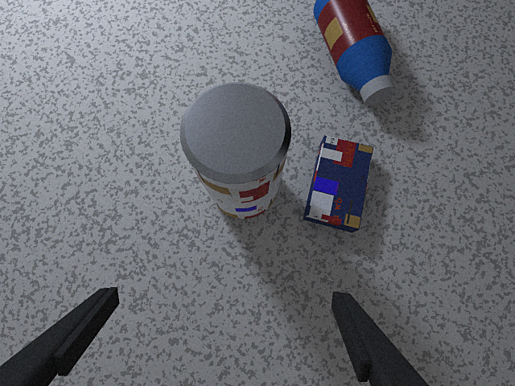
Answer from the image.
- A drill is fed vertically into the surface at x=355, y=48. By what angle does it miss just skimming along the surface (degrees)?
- Around 52 degrees
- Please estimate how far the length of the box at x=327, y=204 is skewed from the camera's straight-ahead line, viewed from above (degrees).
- Around 14 degrees
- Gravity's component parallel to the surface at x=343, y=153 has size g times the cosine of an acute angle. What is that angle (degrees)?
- Around 90 degrees
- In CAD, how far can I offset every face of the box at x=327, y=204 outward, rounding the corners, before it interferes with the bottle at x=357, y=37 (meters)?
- Around 0.044 meters
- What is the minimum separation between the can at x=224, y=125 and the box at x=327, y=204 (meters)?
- Around 0.030 meters
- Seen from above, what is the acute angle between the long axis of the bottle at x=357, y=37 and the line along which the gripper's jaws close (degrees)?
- Around 73 degrees
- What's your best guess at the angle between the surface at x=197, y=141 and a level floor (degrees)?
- Around 0 degrees
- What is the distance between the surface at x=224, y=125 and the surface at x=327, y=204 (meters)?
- Around 0.132 meters
